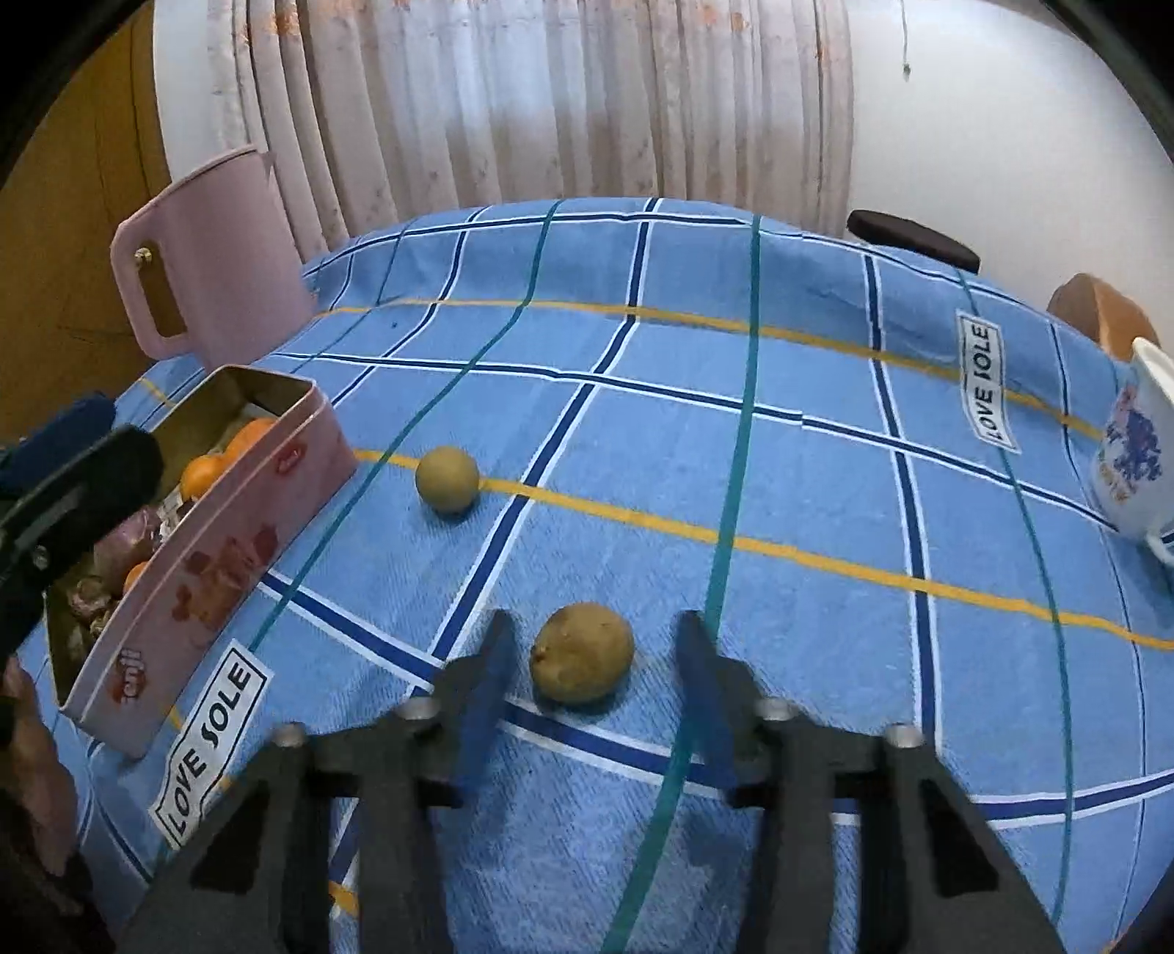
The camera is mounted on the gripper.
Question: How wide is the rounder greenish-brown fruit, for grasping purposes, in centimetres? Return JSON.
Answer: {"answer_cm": 2.6}

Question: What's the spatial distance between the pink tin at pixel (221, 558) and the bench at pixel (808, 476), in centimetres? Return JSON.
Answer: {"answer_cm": 24.4}

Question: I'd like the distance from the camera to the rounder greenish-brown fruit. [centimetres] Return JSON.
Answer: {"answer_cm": 16.2}

